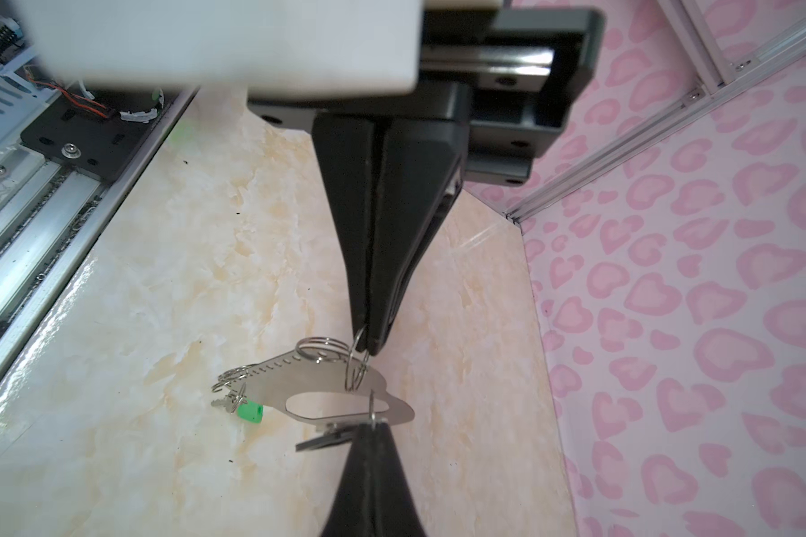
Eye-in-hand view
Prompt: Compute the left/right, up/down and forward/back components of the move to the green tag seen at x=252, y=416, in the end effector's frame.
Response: left 4.2 inches, down 6.0 inches and forward 5.2 inches

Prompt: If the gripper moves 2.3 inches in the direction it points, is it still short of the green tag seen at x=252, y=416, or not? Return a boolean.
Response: true

